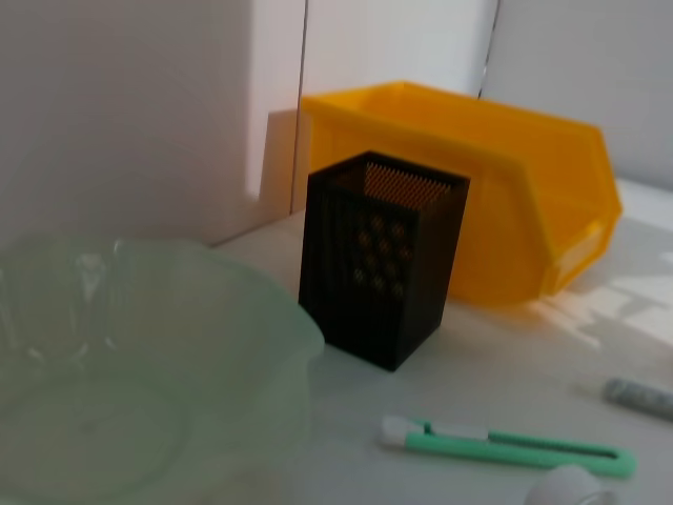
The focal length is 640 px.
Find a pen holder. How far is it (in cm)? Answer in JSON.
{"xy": [385, 258], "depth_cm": 35.0}
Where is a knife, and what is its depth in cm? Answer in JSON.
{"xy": [516, 447], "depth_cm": 31.7}
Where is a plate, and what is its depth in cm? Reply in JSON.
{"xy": [126, 389], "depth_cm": 33.6}
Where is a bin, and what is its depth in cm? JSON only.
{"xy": [506, 209], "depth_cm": 40.8}
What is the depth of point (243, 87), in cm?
46.7
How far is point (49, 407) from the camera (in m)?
0.318
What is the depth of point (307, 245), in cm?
37.5
